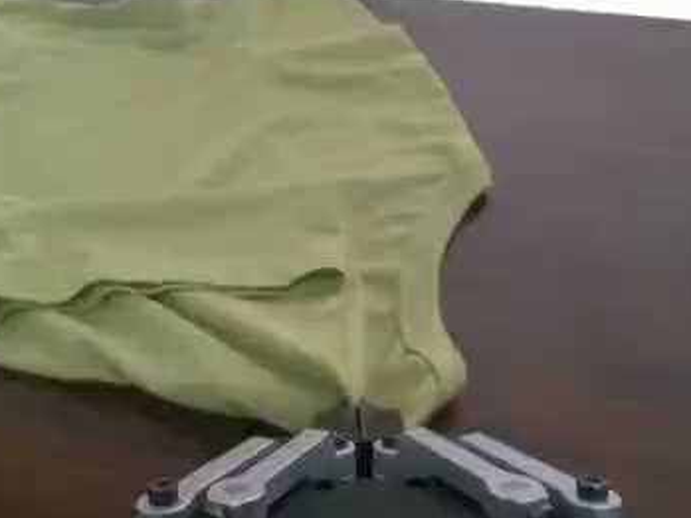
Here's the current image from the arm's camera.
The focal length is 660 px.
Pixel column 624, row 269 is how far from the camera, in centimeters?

34.1

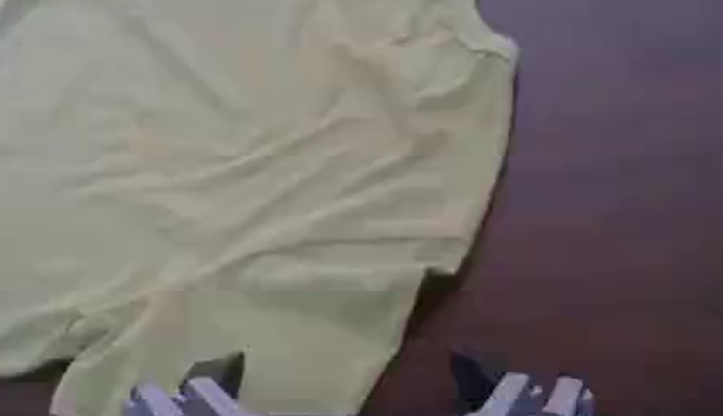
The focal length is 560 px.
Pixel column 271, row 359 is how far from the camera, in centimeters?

26.4

